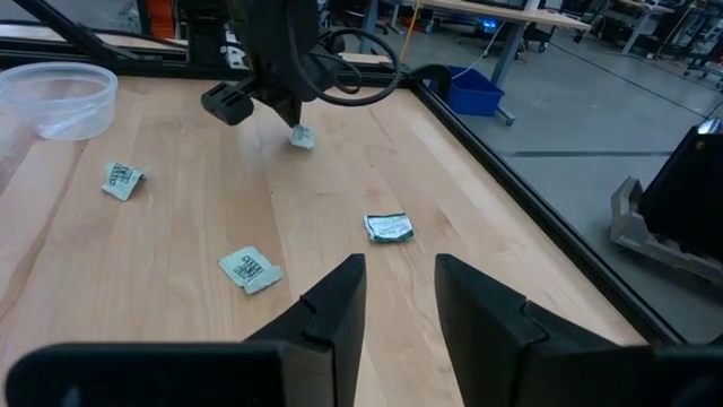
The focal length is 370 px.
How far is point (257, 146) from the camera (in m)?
0.456
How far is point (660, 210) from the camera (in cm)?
168.4
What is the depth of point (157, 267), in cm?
29.4
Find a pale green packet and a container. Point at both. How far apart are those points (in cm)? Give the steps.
Pale green packet: pixel (246, 267), depth: about 30.7 cm
Container: pixel (59, 83), depth: about 42.7 cm
Difference in the image plane: about 32.7 cm
Depth difference = 42.7 - 30.7 = 12.0 cm
Straight-line distance = sqrt(difference in the image plane^2 + depth difference^2) = sqrt(32.7^2 + 12.0^2) = 34.8 cm
